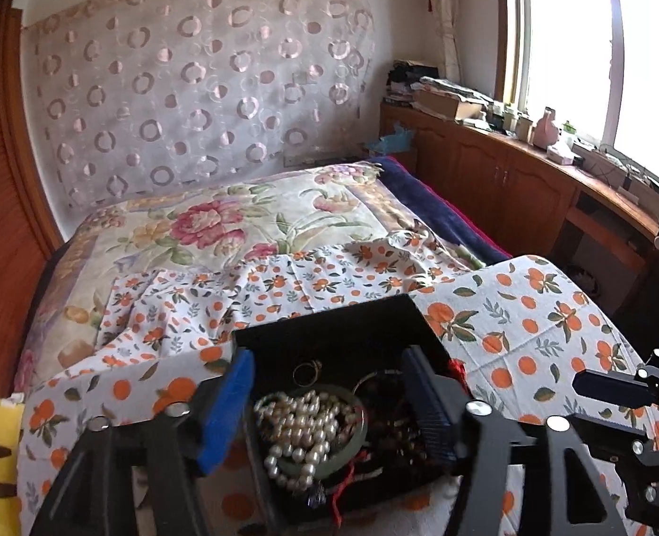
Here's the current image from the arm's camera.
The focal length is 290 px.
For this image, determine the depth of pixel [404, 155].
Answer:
170.9 centimetres
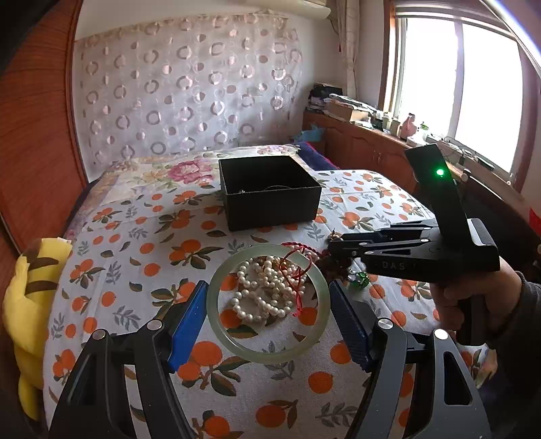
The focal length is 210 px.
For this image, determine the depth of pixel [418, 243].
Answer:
14.2 centimetres
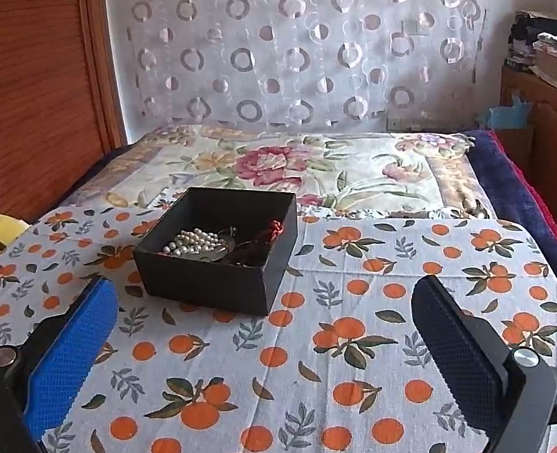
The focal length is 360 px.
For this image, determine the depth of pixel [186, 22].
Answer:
191.5 centimetres
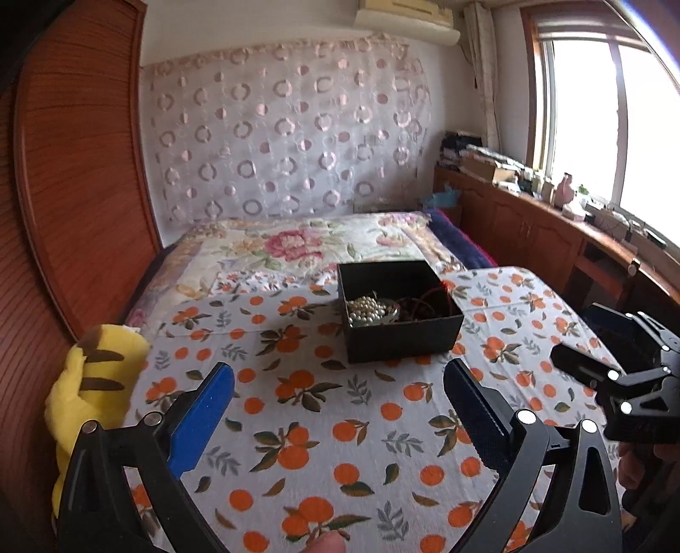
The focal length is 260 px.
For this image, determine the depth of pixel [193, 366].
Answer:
27.2 centimetres
